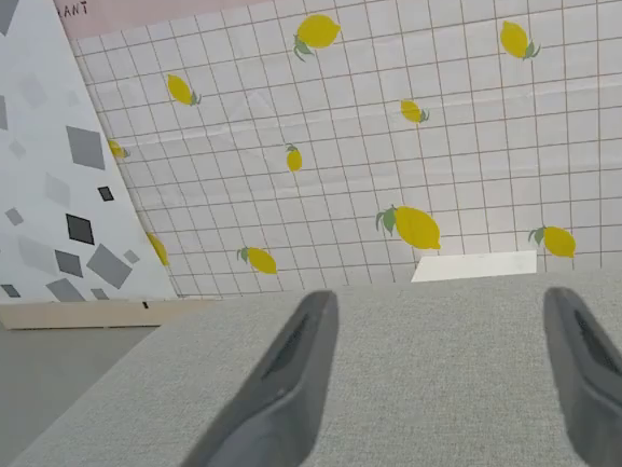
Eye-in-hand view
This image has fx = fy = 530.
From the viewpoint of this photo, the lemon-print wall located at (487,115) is 87.2cm away.
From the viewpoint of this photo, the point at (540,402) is 26.7cm away.
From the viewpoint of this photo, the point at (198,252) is 122.3cm away.
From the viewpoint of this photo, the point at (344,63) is 92.8cm away.
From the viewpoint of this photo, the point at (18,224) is 136.6cm away.
